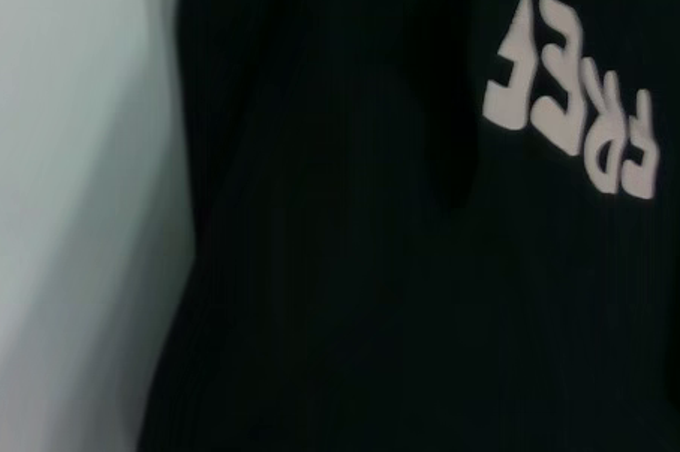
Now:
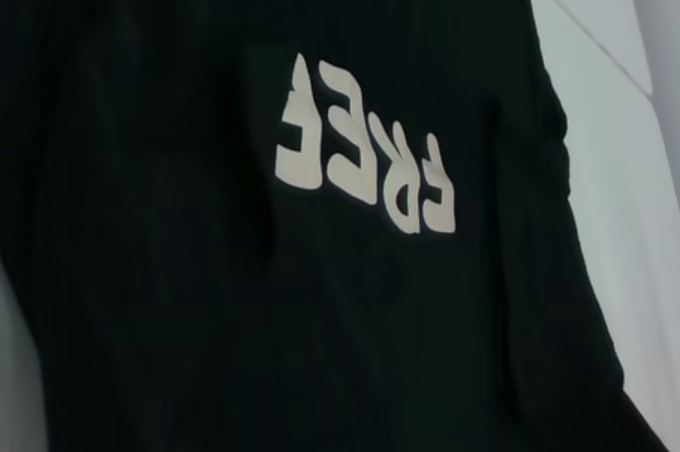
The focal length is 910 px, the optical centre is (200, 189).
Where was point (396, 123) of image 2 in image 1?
[610, 72]
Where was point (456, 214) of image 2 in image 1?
[655, 180]
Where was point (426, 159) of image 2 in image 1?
[633, 116]
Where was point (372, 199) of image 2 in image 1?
[573, 150]
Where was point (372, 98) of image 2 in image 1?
[592, 41]
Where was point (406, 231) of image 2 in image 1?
[602, 189]
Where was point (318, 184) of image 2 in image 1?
[520, 126]
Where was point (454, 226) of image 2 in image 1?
[651, 193]
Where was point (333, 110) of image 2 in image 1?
[548, 48]
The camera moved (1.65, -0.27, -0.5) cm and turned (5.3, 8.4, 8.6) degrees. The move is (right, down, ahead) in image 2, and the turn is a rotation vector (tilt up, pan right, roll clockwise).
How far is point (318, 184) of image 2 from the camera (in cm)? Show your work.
In image 1: (520, 126)
Lens distortion: small
With the camera's turn undone = (520, 126) rotated by (-5.3, -8.4, -8.6) degrees = (370, 176)
Parallax in x = 370 − 318 = 52 px
Pixels from centre = 370 − 200 = 170 px
Depth = (focal length × move right − pixels from centre × move ahead) ÷ parallax = (910 × 1.65 − 170 × (-0.5)) ÷ 52 = (1501.5 − (-85)) ÷ 52 = 1586.5 ÷ 52 = 30.5 cm
